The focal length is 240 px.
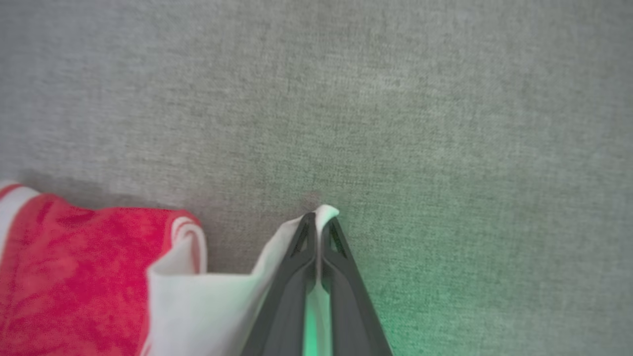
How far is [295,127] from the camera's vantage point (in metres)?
0.11

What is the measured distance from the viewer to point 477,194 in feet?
0.36

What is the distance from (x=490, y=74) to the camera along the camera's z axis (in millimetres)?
111

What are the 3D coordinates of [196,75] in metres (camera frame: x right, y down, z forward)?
(-0.053, -0.046, 0.109)

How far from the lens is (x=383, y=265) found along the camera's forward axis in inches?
4.30

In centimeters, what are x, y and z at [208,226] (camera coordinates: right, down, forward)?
(-4.7, 2.2, 10.9)

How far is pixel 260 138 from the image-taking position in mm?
109

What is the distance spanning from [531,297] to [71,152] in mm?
223

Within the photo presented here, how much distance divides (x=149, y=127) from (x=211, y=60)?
0.04 m

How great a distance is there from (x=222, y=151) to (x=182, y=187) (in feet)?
0.08

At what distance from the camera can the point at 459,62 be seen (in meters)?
0.11

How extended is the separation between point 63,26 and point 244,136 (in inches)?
4.06

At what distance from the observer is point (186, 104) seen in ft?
0.36

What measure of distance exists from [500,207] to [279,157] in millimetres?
103

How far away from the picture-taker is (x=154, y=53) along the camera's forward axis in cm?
10.9

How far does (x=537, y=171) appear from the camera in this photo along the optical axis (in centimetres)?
10.9

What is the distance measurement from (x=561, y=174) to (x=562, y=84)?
4.4 cm

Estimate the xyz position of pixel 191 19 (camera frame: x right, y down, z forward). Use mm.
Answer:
(-56, -72, 109)
